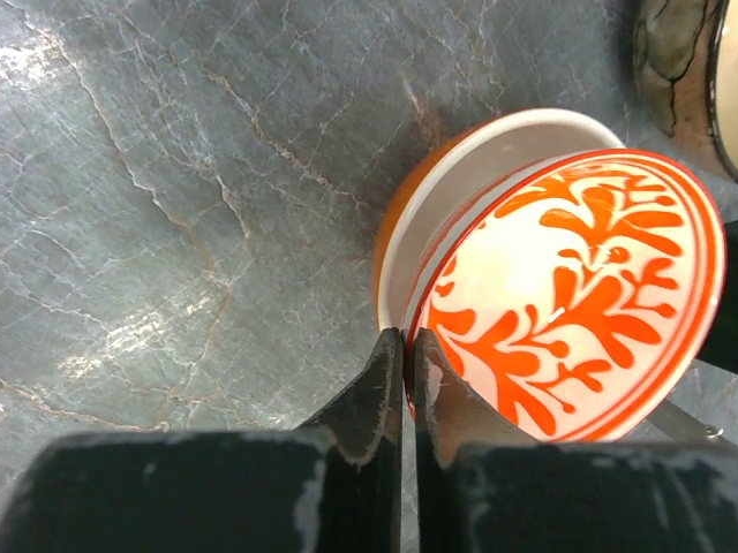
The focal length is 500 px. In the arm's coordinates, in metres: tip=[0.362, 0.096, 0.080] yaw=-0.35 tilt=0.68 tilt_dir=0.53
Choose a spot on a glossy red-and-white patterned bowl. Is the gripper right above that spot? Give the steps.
Glossy red-and-white patterned bowl: pixel (569, 275)
Going straight down, the gripper lands at: (332, 267)
Offset right in the picture ~ 0.071 m
Offset up in the picture ~ 0.005 m
Picture right, in the arm's axes = (cos(yaw), sin(yaw)) = (cos(-0.35), sin(-0.35)) = (0.939, -0.343)
Picture up, in the arm's axes = (-sin(yaw), cos(yaw)) = (0.343, 0.939)
Move = offset right * picture right + offset up * picture up = 0.071 * (0.939, -0.343) + 0.005 * (0.343, 0.939) = (0.068, -0.020) m
New position = tip + move = (0.362, 0.096) + (0.068, -0.020) = (0.430, 0.076) m
Length of the move = sqrt(0.068**2 + (-0.020)**2) = 0.071 m
Lined up (within 0.02 m)? 0.071 >= 0.02, so no
